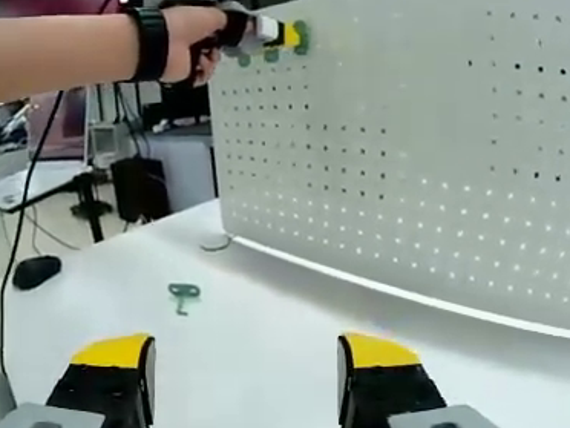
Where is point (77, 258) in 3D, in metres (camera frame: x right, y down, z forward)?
(-0.372, 0.089, 0.497)

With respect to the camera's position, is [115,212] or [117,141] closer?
[115,212]

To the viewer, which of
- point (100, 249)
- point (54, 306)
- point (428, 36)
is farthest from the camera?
point (100, 249)

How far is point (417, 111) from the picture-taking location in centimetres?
31.2

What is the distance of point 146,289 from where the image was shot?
1.390 ft

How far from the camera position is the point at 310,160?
42.0 cm

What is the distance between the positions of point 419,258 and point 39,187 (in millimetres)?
762

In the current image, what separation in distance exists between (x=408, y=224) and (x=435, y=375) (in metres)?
0.17

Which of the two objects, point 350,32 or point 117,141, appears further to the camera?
point 117,141

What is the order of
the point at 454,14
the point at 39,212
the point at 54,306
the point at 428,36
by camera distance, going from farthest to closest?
the point at 39,212
the point at 54,306
the point at 428,36
the point at 454,14

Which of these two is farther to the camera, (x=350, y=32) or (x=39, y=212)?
(x=39, y=212)

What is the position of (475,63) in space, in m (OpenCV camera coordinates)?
(0.194, -0.141, 0.255)

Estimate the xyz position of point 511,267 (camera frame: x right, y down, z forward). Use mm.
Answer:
(254, 64, 294)

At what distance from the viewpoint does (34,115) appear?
0.73m

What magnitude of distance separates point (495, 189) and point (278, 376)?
0.28 metres

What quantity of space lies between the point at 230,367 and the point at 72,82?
287mm

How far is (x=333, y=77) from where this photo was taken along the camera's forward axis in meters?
0.36

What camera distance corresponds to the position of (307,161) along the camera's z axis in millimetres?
425

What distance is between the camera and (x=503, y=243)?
0.29m

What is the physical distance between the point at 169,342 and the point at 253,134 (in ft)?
1.01

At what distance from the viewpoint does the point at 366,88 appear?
0.34 m

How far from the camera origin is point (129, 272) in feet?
1.52

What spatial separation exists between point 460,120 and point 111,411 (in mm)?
347
